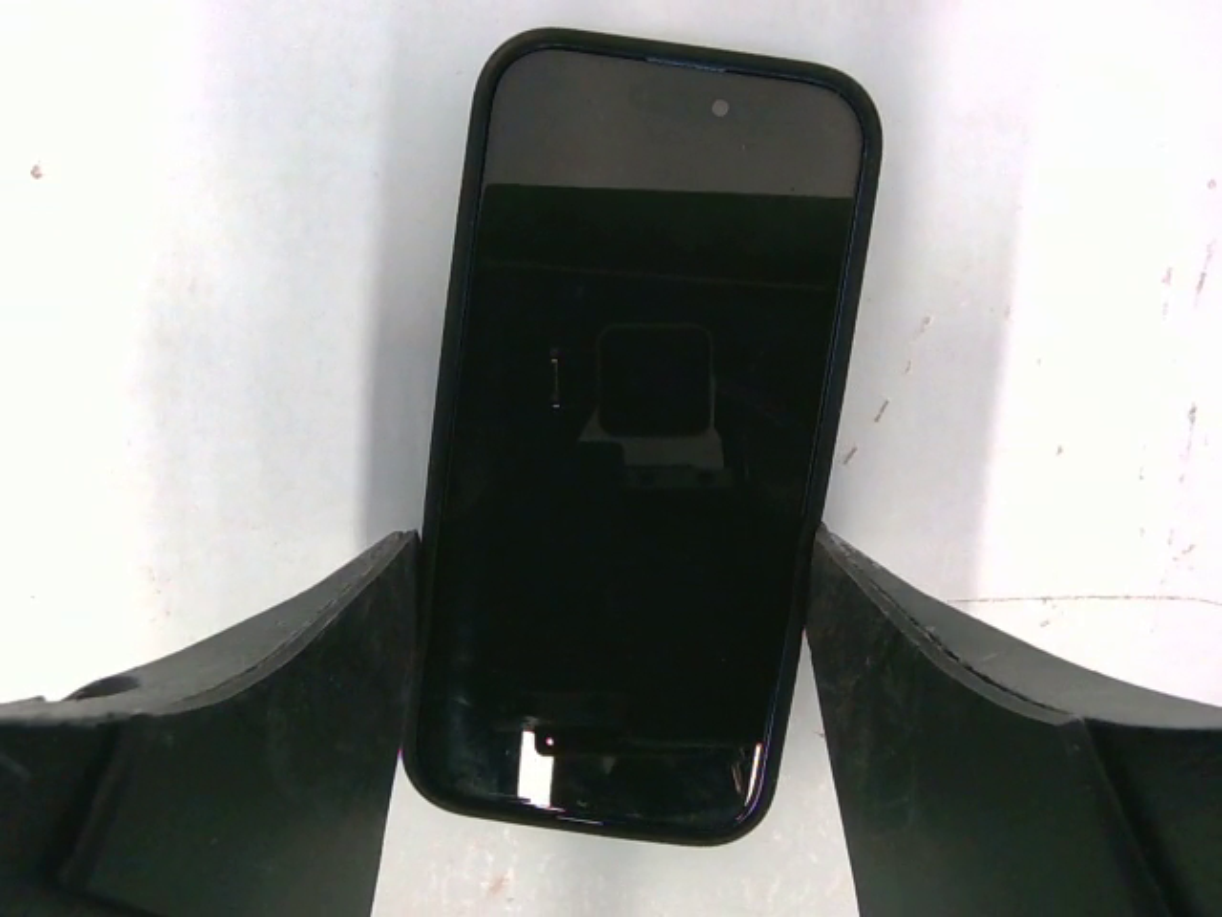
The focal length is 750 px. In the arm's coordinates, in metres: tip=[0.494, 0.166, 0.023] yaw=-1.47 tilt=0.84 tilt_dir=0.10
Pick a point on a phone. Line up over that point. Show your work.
Phone: pixel (669, 201)
Going straight down, the gripper lands at: (613, 548)
Offset right in the picture ≈ 0.011 m
Offset up in the picture ≈ 0.066 m
Picture right, in the arm's axes = (cos(yaw), sin(yaw)) = (cos(-1.47), sin(-1.47)) = (0.101, -0.995)
Picture up, in the arm's axes = (-sin(yaw), cos(yaw)) = (0.995, 0.101)
Move = offset right * picture right + offset up * picture up = 0.011 * (0.101, -0.995) + 0.066 * (0.995, 0.101) = (0.067, -0.004) m
Target = tip + move = (0.494, 0.166) + (0.067, -0.004) = (0.561, 0.162) m
Length of the move = sqrt(0.067^2 + (-0.004)^2) = 0.067 m
Lined up before moving (within 0.02 m)? 0.067 >= 0.02, so no
